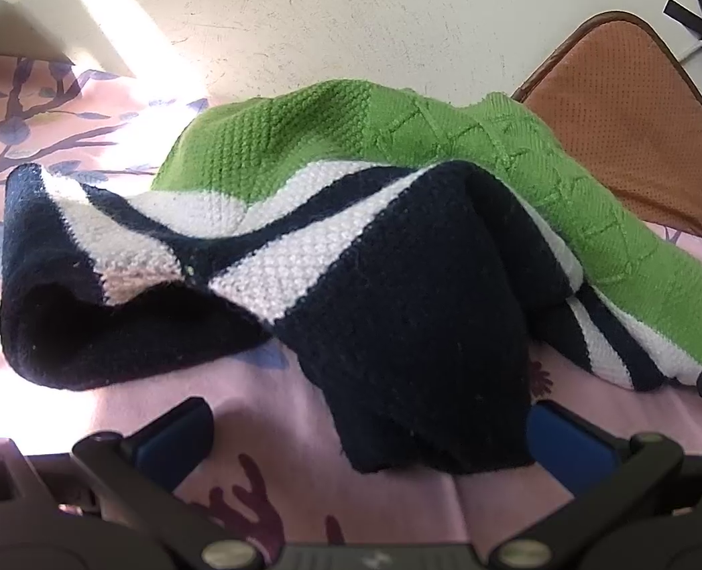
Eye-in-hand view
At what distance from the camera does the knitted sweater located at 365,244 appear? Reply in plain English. Its depth is about 12.7 centimetres.
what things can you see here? i can see a crumpled piece of knitwear, a patterned pink cloth, a brown dotted item with a dark edge, a pale wall and the gripper's two fingers.
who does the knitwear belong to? i can't tell who owns it from the photo.
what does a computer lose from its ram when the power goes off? whatever data was stored in it
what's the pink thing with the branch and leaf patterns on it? it's a patterned cloth, spread out under the other things.
